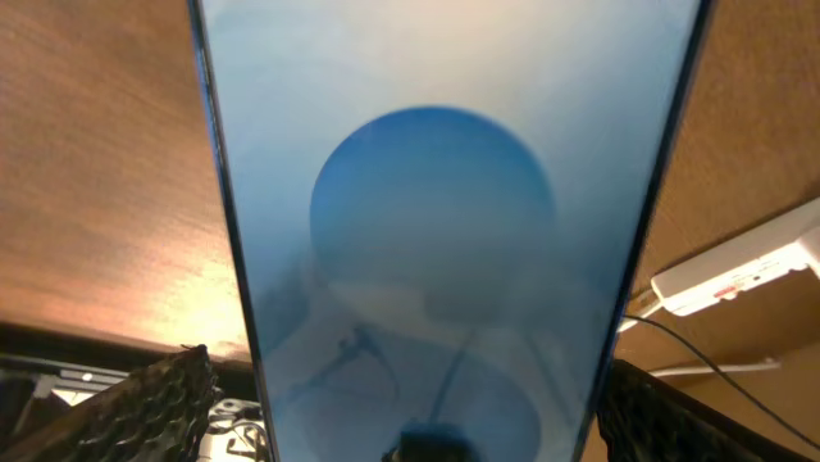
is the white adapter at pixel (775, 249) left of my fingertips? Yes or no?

No.

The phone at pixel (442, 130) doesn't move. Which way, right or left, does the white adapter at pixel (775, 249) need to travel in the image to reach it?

Left.

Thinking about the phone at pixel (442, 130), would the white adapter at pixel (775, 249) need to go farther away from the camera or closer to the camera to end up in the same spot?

Closer.

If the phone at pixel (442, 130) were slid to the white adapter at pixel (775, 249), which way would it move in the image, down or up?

Down.

